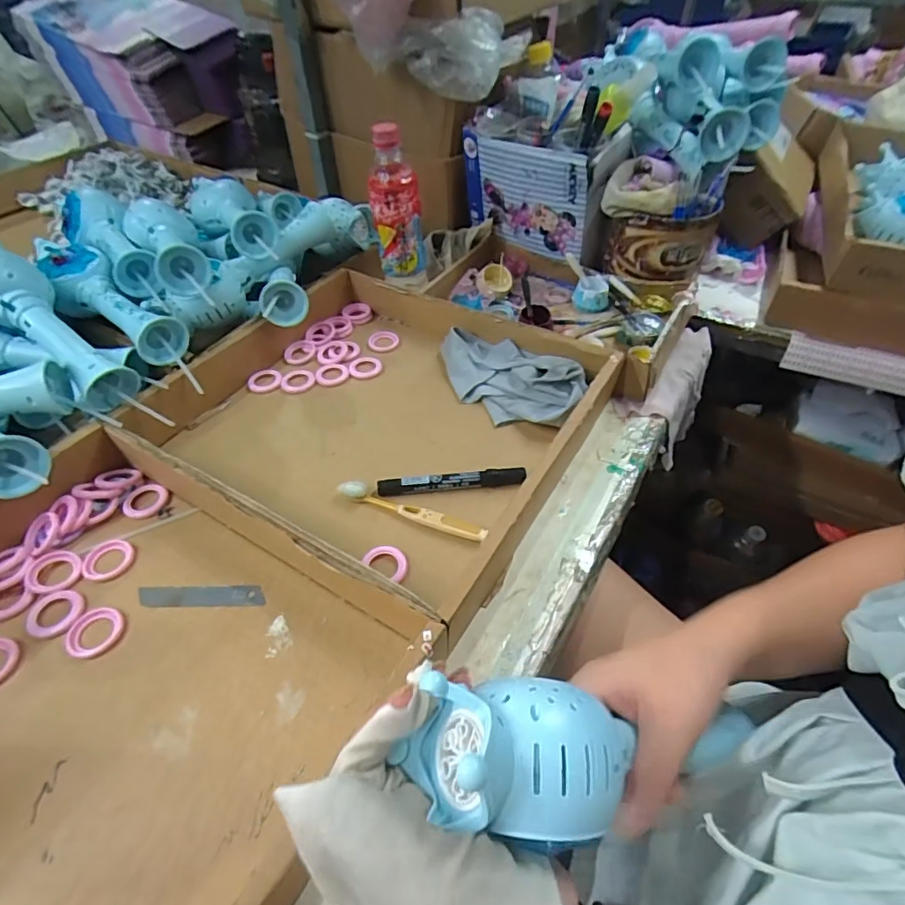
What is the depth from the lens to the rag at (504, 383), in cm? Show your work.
Edge pixels: (440, 348), (584, 393)
True size across the line of sight: about 16.3 cm
Apparent size = sqrt((584 - 440)^2 + (393 - 348)^2) = 151 px
Focal length: about 510 px
Depth = focal length * true size / apparent size = 510 * 16.3 / 151 = 55.1 cm
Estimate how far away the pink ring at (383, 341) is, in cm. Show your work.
Edge pixels: (367, 341), (400, 341)
True size across the line of sight: about 4.0 cm
Apparent size = 400 - 367 = 33 px
Depth = focal length * true size / apparent size = 510 * 4.0 / 33 = 61.8 cm
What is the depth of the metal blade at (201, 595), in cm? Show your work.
Edge pixels: (139, 597), (264, 595)
True size across the line of sight: about 9.8 cm
Apparent size = sqrt((264 - 139)^2 + (597 - 595)^2) = 125 px
Depth = focal length * true size / apparent size = 510 * 9.8 / 125 = 40.0 cm
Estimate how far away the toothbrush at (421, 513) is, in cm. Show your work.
Edge pixels: (339, 484), (485, 539)
True size across the line of sight: about 13.5 cm
Apparent size = sqrt((485 - 339)^2 + (539 - 484)^2) = 156 px
Depth = focal length * true size / apparent size = 510 * 13.5 / 156 = 44.1 cm
